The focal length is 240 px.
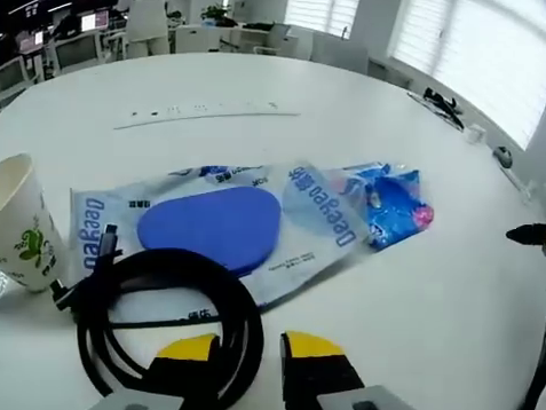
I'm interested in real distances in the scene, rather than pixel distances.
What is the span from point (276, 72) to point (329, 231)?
1.894 feet

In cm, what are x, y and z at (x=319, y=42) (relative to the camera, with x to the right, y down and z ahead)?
(34.1, -110.2, 136.1)

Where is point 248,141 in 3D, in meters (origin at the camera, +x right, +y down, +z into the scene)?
(-0.029, -0.079, 0.292)

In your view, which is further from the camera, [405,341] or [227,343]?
[405,341]

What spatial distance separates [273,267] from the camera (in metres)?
0.16

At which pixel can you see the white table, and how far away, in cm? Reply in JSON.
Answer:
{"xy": [356, 322], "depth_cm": 15.2}

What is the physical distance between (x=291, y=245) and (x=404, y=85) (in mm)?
2498

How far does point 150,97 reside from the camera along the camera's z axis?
0.36m

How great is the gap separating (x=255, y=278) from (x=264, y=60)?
81.0 cm

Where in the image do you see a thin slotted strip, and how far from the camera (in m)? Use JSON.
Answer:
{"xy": [202, 111], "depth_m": 0.336}

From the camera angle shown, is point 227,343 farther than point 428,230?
No

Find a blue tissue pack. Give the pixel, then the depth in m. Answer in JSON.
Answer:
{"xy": [390, 200], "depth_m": 0.251}

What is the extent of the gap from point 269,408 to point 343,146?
1.080 feet

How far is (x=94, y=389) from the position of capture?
79 mm

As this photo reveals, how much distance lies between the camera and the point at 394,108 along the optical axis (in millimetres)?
656

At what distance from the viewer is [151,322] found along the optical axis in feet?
0.39

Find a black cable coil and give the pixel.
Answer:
[161, 309]

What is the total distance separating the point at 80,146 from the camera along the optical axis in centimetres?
23.4

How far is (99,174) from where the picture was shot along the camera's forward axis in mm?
204

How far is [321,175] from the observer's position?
0.701 feet

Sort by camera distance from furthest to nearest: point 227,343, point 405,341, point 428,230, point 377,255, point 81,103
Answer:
1. point 81,103
2. point 428,230
3. point 377,255
4. point 405,341
5. point 227,343
